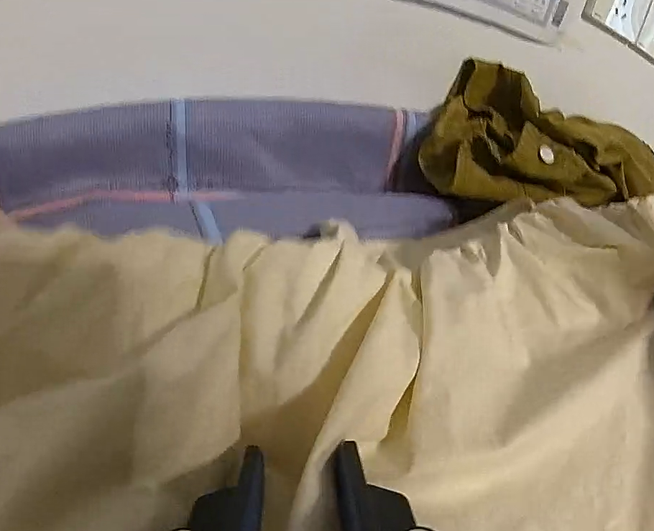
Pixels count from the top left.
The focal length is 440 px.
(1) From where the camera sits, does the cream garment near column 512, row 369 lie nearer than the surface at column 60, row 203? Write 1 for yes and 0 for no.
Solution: 1
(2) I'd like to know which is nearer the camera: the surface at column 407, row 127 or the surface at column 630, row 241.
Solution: the surface at column 630, row 241
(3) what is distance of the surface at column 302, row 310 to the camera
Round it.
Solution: approx. 15 cm
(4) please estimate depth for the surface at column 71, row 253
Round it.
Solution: approx. 14 cm
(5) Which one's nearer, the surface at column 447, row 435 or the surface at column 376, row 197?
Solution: the surface at column 447, row 435
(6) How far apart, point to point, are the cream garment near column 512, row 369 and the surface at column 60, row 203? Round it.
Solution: approx. 27 cm
